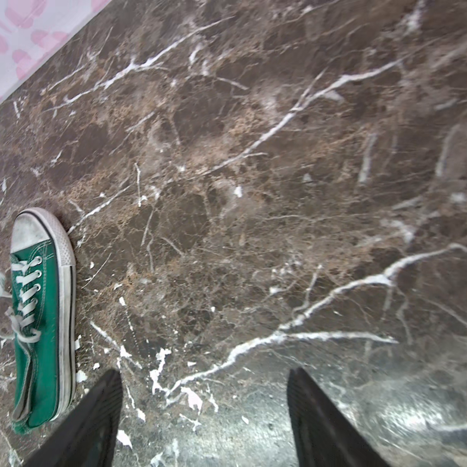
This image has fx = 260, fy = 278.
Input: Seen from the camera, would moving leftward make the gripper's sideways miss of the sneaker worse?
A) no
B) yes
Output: A) no
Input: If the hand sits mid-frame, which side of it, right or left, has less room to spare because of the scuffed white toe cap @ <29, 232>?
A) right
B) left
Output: B) left
